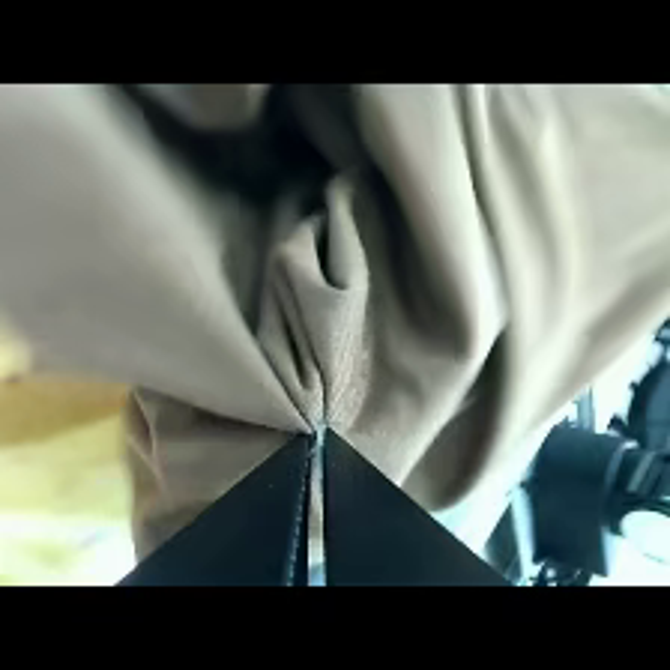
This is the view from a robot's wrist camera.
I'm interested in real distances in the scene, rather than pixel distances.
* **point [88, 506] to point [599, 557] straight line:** 21 inches
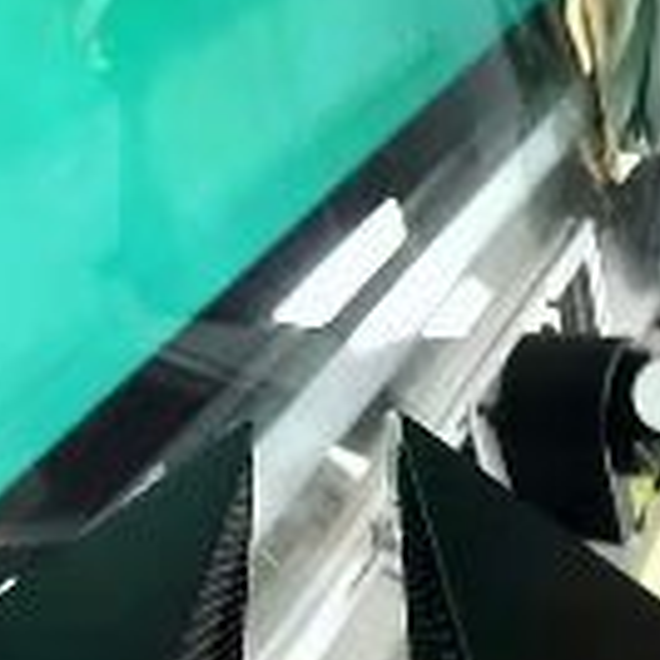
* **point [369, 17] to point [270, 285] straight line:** 7 inches
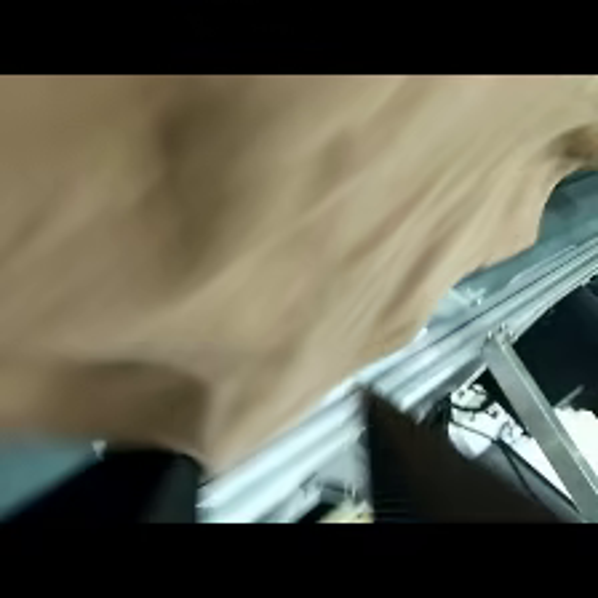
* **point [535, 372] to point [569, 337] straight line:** 2 inches
